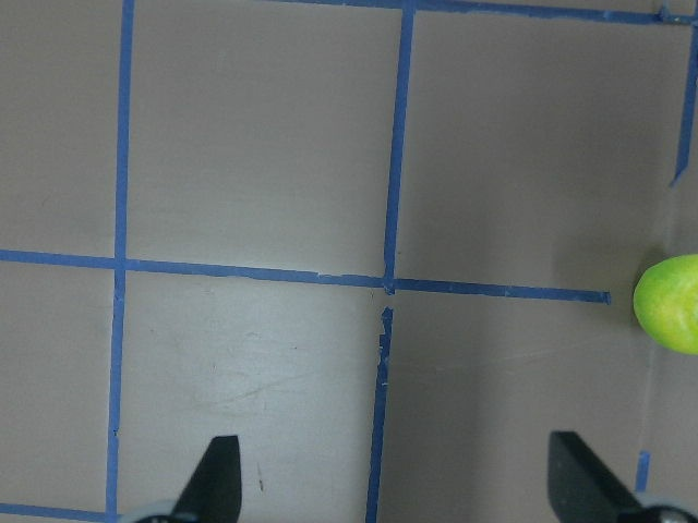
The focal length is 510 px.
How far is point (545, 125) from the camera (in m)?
0.433
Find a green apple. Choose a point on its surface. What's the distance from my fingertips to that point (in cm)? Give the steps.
Where the fingertips would meet: at (391, 444), depth ≈ 16.0 cm
Green apple: at (665, 300), depth ≈ 39.2 cm
Forward = object depth − fingertip depth = 39.2 − 16.0 = 23.2 cm
Right of the fingertips ≈ 23.1 cm
Down from the fingertips ≈ -2.9 cm
Straight-line distance = √(forward² + right² + down²) = √(23.2² + 23.1² + (-2.9)²) = 32.9 cm
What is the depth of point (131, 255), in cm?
45.1
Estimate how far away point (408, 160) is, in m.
0.439
